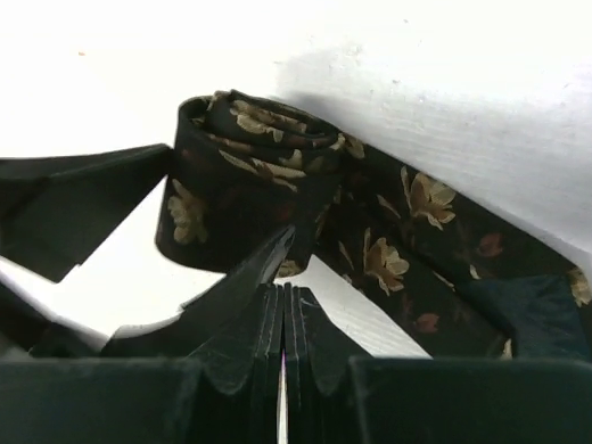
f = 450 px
What distance separates pixel (5,95) from the camera?
=> ~421 millimeters
Work out how far pixel (461,22) is from the camera's viewpoint.
=> ~179 millimeters
What is the Euclidean distance between pixel (5,95) and pixel (536,115)?
=> ~456 millimeters
If I'm looking through this camera, how far away is pixel (191,130)?
=> ~182 millimeters
What's the straight distance from pixel (359,88) over to pixel (461,22)?
=> ~52 millimeters
Q: distance between pixel (533,340) and pixel (191,130)?
=> ~165 millimeters
How far is pixel (220,231) from where the picture was taken?
=> ~197 millimeters
What is the distance between the camera and pixel (536,115)?
=> ~173 millimeters
